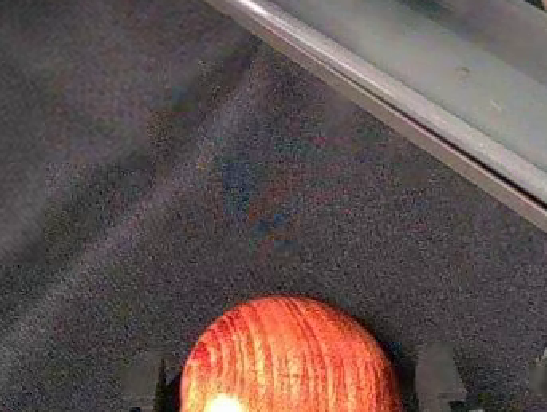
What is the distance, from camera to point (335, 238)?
0.210 metres

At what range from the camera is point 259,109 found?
22.7cm

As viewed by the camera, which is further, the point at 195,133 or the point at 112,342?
the point at 195,133

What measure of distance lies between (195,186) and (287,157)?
3.4cm

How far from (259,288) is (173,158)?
5.4 cm

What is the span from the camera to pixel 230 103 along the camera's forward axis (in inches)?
8.97

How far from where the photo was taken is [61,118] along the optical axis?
0.222m

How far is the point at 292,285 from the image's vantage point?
0.204 m

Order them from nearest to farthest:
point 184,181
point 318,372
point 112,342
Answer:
1. point 318,372
2. point 112,342
3. point 184,181

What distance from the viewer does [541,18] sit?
0.232 metres

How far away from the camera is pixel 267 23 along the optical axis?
0.746ft

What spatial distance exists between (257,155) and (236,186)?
0.044 feet

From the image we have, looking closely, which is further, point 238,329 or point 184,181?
point 184,181

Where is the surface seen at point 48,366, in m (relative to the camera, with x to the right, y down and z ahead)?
(-0.068, 0.048, 0.191)

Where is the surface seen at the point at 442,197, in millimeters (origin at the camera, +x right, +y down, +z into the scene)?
(57, -3, 216)

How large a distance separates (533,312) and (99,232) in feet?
0.461

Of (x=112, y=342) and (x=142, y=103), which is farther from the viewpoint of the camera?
(x=142, y=103)

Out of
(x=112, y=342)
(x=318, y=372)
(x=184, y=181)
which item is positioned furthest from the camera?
(x=184, y=181)

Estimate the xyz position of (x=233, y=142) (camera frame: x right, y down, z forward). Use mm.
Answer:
(-14, -23, 222)

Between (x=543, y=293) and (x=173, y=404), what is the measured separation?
0.119m

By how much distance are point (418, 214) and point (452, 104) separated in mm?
42

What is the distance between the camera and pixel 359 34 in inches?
9.05

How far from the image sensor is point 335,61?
218 millimetres
